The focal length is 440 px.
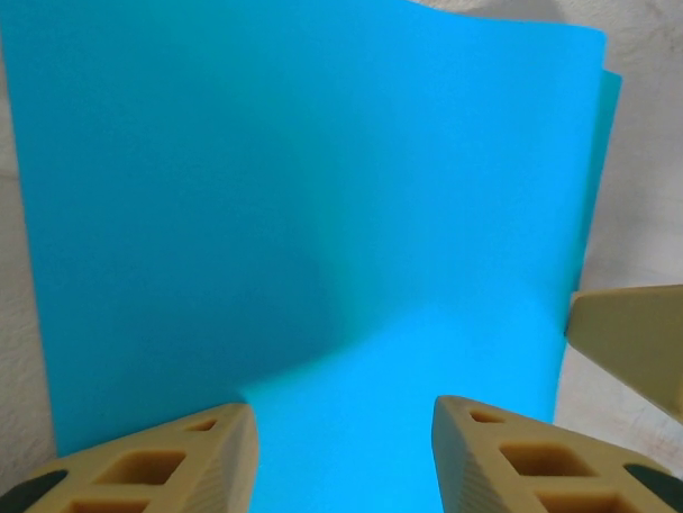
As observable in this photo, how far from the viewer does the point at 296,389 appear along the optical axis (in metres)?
0.10

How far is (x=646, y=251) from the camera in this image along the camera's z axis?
0.747 feet

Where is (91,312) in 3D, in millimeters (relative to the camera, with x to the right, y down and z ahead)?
(-39, 9, 68)

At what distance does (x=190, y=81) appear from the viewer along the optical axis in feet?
0.23

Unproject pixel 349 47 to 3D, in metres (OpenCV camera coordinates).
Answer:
(0.002, -0.041, 0.085)

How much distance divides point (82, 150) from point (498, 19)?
0.10 metres

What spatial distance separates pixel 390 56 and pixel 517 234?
0.246 ft

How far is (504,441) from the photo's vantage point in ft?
0.23

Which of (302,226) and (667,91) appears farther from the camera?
(667,91)

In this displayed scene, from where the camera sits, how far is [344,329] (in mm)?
102

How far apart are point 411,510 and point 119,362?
11.1cm

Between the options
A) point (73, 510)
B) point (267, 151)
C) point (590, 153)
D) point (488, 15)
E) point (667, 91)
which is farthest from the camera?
point (667, 91)

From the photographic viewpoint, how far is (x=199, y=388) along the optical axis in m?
0.08

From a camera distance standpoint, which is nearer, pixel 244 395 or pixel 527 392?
pixel 244 395

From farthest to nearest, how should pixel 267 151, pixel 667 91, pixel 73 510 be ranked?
pixel 667 91 > pixel 267 151 > pixel 73 510

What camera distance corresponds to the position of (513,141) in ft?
0.42

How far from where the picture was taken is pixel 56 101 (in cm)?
5.9

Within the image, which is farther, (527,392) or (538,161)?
(527,392)

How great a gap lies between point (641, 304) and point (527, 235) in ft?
0.13

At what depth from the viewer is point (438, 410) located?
0.09m

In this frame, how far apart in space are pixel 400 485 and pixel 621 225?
15.2 cm

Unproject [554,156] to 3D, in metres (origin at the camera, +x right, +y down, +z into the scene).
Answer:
(0.070, -0.033, 0.144)

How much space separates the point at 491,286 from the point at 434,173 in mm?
48
